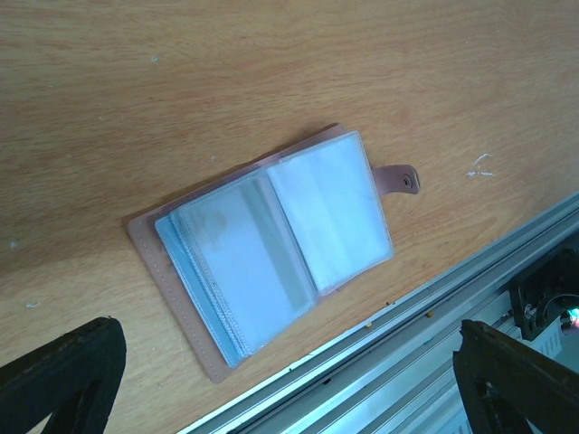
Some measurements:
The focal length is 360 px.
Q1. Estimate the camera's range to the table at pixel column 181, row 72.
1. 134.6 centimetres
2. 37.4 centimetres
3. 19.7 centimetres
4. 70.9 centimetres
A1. 3

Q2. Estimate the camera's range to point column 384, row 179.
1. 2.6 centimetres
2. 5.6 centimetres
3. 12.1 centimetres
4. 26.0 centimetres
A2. 4

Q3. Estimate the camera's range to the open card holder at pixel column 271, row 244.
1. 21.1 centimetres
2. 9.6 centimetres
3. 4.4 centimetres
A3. 1

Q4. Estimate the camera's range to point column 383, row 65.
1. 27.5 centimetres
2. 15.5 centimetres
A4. 1

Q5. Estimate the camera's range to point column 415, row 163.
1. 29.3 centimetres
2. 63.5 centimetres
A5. 1

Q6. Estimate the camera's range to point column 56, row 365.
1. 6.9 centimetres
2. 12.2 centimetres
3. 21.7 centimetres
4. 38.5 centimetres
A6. 1

